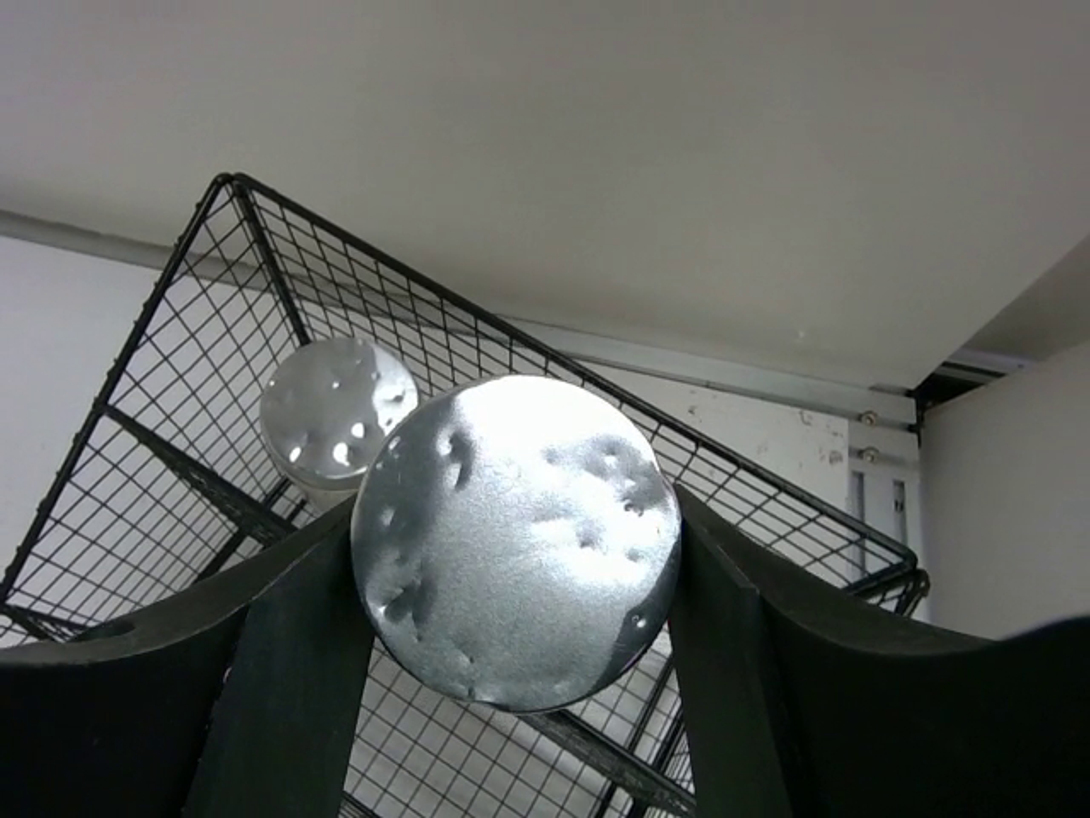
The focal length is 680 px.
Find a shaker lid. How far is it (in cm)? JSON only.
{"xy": [516, 520], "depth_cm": 11.4}
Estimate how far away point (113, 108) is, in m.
0.40
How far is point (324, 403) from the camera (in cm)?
24.3
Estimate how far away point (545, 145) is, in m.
0.36
